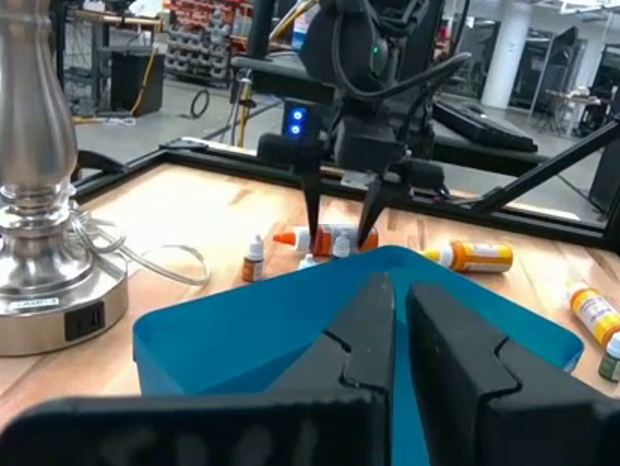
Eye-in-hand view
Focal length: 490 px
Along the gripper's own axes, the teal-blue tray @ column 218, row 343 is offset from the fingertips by eleven centimetres left, fourteen centimetres down and nineteen centimetres forward.
